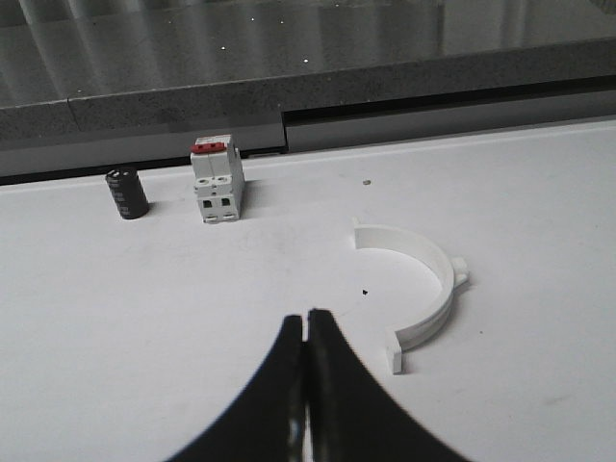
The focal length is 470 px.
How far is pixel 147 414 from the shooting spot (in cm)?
29.1

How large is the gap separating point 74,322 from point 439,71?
1.383ft

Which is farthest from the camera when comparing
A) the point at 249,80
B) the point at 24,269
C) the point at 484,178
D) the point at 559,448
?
the point at 249,80

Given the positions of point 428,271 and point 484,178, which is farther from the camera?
point 484,178

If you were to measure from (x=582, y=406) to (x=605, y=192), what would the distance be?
0.805 feet

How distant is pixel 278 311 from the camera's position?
13.86 inches

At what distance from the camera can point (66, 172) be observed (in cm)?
59.4

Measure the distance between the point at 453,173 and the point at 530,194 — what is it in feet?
0.254

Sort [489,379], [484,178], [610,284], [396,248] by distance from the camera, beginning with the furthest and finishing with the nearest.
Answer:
[484,178] → [396,248] → [610,284] → [489,379]

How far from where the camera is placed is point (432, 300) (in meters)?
0.344

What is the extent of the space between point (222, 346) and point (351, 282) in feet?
0.359

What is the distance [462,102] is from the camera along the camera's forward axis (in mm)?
558

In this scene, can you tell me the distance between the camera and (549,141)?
528 millimetres

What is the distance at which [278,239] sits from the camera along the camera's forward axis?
430 millimetres

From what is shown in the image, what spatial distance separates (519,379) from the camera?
0.282 metres

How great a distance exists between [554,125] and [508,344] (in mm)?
353

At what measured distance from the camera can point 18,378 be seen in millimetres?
327

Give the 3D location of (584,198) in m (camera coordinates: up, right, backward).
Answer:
(0.019, 0.251, -0.429)

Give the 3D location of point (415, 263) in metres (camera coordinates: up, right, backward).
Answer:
(-0.035, 0.089, -0.381)

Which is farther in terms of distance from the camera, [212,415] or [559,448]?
[212,415]

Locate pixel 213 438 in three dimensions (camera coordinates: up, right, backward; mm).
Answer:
(-30, -13, -66)

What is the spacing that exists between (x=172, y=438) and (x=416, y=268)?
212 millimetres

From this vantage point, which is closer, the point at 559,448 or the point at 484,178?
the point at 559,448
